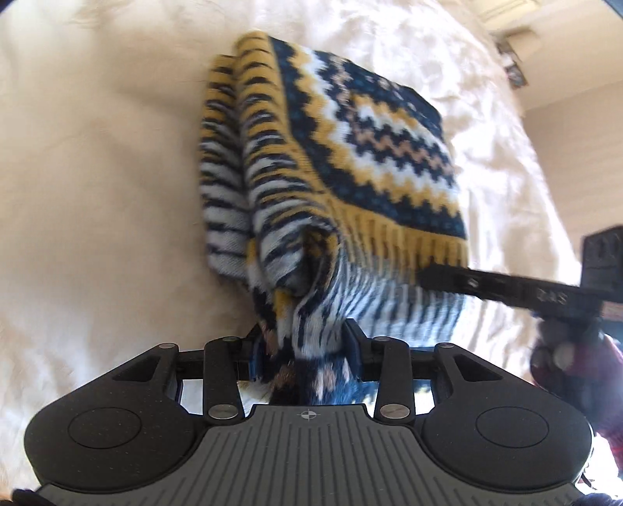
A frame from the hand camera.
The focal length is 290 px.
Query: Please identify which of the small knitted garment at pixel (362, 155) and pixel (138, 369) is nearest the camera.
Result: pixel (138, 369)
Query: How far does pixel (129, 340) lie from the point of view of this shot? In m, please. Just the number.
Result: 0.109
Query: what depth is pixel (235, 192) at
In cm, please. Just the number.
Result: 13.5
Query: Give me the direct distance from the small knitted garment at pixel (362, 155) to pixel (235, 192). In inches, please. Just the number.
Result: 3.1
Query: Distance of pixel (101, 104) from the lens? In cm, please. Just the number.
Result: 11.0
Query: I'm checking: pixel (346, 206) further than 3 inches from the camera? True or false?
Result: true
